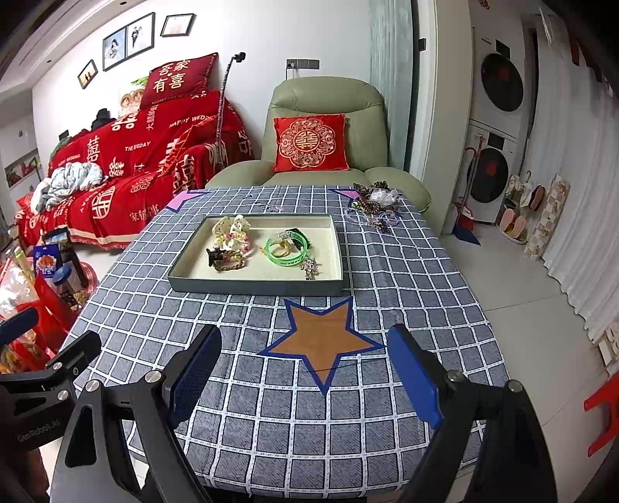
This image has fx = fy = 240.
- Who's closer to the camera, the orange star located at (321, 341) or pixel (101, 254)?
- The orange star located at (321, 341).
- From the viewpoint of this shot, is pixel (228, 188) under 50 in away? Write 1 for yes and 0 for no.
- 1
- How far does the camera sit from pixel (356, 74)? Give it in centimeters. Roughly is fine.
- 144 cm.
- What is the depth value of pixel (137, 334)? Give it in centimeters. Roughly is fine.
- 30 cm.
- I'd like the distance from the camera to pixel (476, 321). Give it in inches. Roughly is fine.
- 12 in.
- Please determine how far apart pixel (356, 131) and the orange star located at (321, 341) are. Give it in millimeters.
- 1315 mm.
